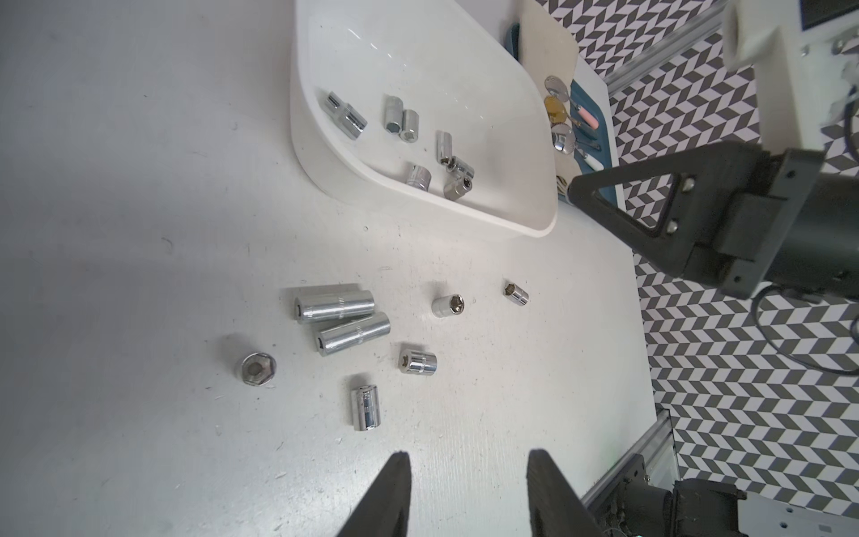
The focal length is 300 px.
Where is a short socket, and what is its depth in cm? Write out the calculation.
Pixel: (448, 306)
Edge pixels: (432, 308), (464, 303)
Span in pixels = √((464 − 432)² + (308 − 303)²) = 32 px
Real span ≈ 2.9 cm
Distance = focal length × real span / span in pixels = 300 × 2.9 / 32 = 27.2 cm
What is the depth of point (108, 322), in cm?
14.0
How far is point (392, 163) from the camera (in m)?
0.27
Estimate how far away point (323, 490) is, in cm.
19.2
